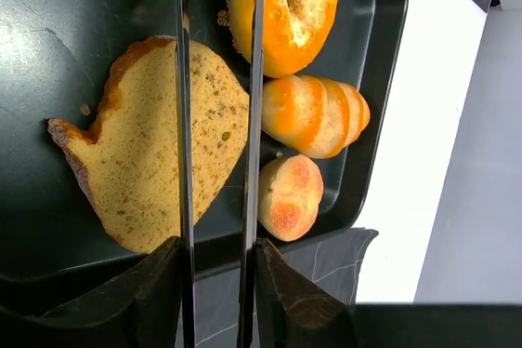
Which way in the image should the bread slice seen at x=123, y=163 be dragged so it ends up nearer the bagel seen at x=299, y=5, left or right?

right

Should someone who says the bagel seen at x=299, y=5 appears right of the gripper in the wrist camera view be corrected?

no

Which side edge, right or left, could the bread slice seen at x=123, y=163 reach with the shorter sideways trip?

left

